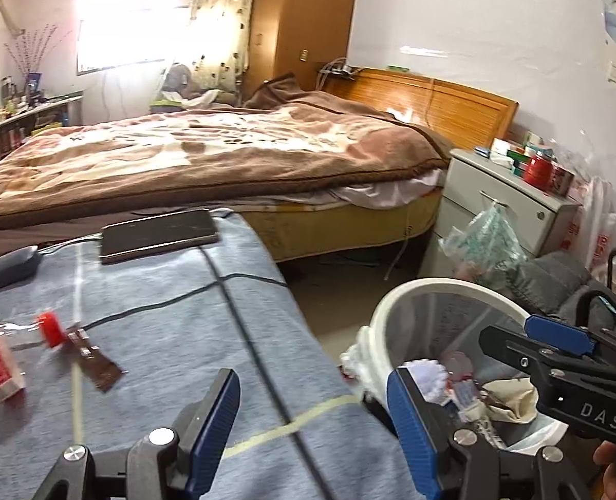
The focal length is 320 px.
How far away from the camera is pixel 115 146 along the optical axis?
40.57 inches

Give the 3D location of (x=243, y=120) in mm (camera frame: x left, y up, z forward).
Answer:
(338, 694, 1559)

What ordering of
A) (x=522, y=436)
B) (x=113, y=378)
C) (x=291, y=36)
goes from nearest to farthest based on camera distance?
(x=113, y=378), (x=522, y=436), (x=291, y=36)

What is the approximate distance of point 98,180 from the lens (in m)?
0.699

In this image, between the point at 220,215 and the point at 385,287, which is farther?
the point at 385,287

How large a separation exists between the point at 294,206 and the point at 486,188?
0.564 metres

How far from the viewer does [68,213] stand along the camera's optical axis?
547 mm

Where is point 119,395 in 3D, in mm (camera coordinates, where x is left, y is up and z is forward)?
(145, -105, 191)

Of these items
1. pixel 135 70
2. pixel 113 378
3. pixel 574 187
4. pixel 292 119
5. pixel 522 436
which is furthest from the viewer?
pixel 135 70

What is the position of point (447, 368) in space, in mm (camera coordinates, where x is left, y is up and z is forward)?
(-199, -162, 394)

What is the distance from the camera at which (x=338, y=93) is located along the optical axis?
2.023 m

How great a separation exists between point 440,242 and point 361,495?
0.897 meters

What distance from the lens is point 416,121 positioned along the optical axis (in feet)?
4.831

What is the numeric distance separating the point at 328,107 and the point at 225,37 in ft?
4.708

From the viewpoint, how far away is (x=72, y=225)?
55.1 cm

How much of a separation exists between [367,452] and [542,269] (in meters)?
0.617

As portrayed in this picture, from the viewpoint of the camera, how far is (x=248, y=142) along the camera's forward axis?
1.127 m

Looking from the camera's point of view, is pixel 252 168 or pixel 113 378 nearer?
pixel 113 378

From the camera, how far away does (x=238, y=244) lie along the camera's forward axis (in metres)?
0.385

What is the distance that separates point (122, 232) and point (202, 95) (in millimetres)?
2359

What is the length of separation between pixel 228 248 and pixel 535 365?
1.094 feet

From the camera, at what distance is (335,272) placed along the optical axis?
1234mm

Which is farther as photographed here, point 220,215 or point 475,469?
point 220,215
